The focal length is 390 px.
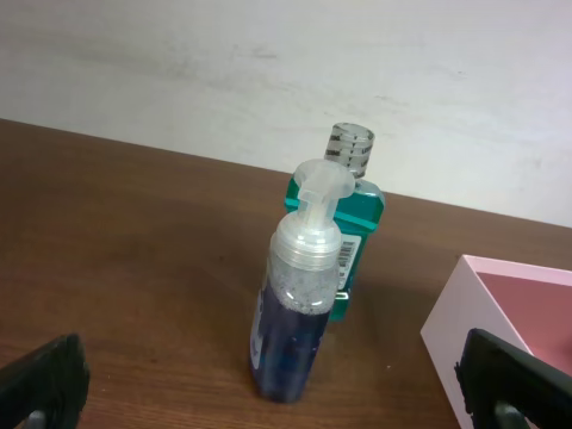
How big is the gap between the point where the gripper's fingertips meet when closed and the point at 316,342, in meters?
0.162

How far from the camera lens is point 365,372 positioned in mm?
314

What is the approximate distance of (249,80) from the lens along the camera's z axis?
559 millimetres

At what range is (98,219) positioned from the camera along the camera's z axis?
1.370 feet

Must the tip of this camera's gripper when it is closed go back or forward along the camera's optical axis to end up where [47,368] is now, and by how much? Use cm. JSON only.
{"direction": "back", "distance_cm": 1.7}

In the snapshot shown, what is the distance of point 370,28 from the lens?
20.60 inches

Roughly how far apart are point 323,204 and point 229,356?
6.07 inches

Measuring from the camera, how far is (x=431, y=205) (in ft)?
2.094

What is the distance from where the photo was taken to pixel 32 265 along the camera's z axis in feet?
1.114

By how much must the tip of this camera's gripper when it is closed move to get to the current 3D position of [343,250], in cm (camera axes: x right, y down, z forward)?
(4.9, -0.5, 21.6)

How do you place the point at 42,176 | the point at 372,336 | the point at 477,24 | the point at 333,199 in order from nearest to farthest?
1. the point at 333,199
2. the point at 372,336
3. the point at 42,176
4. the point at 477,24

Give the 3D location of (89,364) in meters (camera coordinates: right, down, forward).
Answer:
(-0.139, 0.106, 0.269)

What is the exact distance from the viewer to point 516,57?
538 mm

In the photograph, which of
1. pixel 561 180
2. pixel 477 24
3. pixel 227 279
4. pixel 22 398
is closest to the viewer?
pixel 22 398

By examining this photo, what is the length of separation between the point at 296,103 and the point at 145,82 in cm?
22.3

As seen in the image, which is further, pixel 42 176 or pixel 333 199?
pixel 42 176

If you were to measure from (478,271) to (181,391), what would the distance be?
250mm

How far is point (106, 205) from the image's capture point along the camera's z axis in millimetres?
446

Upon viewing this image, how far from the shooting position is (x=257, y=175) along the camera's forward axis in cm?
59.9

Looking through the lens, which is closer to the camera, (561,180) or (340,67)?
(340,67)

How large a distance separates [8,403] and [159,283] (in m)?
0.297

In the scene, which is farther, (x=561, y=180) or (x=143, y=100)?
(x=561, y=180)

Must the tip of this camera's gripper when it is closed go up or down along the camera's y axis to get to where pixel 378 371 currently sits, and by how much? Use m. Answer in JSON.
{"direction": "down", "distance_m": 0.094}

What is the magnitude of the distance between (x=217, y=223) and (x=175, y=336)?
178 mm

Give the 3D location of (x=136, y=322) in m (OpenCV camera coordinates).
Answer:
(-0.121, 0.087, 0.310)

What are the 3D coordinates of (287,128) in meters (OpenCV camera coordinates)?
(0.002, -0.132, 0.594)

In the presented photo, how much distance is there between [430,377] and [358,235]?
13.8cm
